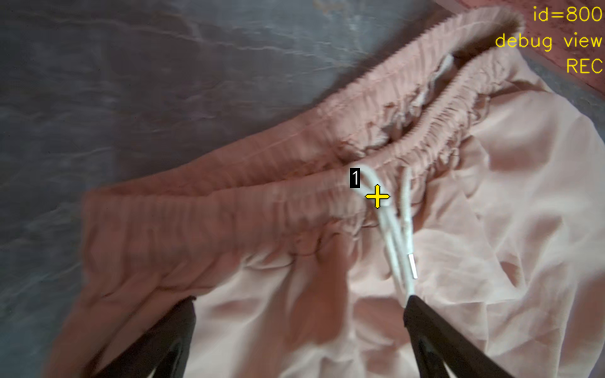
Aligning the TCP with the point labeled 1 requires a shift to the right.
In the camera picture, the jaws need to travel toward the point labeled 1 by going up.
